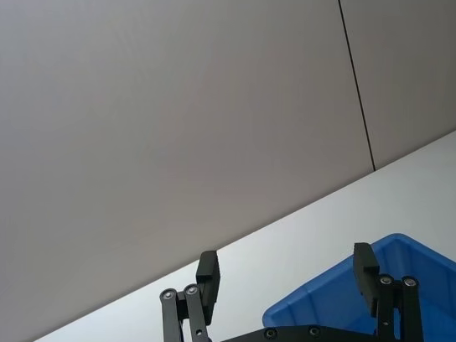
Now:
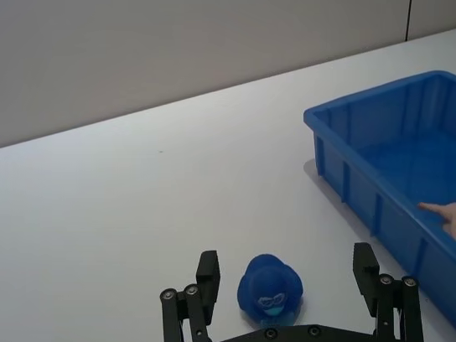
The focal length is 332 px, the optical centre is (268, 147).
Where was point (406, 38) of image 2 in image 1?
[374, 167]
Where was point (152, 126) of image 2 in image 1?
[127, 322]
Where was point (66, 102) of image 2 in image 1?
[39, 309]
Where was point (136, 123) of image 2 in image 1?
[110, 321]
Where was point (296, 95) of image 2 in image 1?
[271, 258]
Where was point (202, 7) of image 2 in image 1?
[168, 190]
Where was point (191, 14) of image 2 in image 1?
[158, 198]
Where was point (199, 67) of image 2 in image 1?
[173, 243]
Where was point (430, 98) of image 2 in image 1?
[396, 263]
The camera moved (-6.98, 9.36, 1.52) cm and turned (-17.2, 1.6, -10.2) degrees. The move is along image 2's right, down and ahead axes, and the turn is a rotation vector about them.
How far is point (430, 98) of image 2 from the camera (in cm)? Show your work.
In image 1: (396, 263)
Lens distortion: small
Corrected for the turn = (396, 263) rotated by (17.2, -1.6, 10.2) degrees = (365, 177)
Disparity in y = 177 - 98 = 79 px
Pixels from centre = 177 - 147 = 30 px
Depth = (focal length * move down - pixels from centre * move ahead) / disparity = (332 * 9.36 - 30 * 1.52) / 79 = (3107.52 - 45.6) / 79 = 3061.92 / 79 = 38.8 cm
